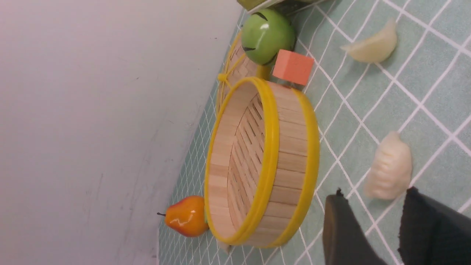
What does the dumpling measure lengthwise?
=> Somewhere around 49 mm.
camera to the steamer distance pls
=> It's 364 mm away.
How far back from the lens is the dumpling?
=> 257 mm from the camera.
